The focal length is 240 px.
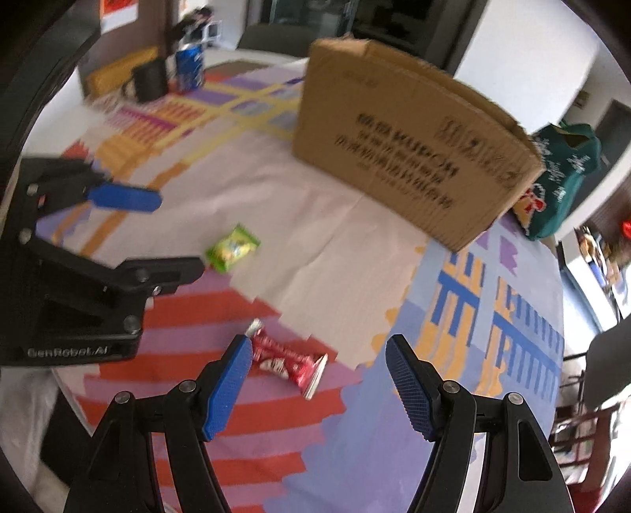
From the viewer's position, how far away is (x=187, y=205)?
217 millimetres

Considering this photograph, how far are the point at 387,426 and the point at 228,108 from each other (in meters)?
0.48

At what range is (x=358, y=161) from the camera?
0.23 m

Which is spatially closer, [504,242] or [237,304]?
[237,304]

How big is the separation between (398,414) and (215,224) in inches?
9.07

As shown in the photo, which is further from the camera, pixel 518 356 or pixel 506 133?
pixel 518 356

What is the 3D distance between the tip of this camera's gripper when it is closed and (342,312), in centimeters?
6.7

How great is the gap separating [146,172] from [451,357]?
39.9 centimetres

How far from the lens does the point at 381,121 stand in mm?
180

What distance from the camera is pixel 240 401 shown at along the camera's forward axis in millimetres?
148

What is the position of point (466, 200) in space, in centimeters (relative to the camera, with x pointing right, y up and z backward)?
(13.7, 6.6, -18.9)

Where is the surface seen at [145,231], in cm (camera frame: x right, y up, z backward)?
(-17.3, 4.0, -19.5)

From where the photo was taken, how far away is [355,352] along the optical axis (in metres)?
0.18

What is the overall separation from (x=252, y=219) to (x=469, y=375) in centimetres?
25.8

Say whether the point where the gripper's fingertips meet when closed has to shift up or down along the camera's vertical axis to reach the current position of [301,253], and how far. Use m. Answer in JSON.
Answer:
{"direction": "up", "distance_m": 0.053}

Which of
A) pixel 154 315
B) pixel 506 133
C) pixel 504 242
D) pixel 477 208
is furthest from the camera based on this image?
pixel 504 242

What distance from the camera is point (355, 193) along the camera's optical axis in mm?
261

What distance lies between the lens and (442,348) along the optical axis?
19.3 centimetres

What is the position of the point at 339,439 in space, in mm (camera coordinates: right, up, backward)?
(15, -122, -147)

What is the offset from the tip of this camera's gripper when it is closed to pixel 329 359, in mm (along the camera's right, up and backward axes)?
(6, -30, -46)

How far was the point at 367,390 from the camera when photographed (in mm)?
168

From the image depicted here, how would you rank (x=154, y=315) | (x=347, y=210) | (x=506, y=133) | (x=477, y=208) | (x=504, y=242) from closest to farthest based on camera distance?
(x=506, y=133) → (x=154, y=315) → (x=477, y=208) → (x=347, y=210) → (x=504, y=242)

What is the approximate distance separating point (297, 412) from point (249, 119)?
0.38 m

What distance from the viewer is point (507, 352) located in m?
0.20

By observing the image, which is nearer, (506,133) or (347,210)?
(506,133)

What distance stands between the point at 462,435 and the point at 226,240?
0.649 ft

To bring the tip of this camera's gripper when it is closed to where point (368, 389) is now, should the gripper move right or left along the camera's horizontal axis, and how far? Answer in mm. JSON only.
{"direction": "right", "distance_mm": 36}
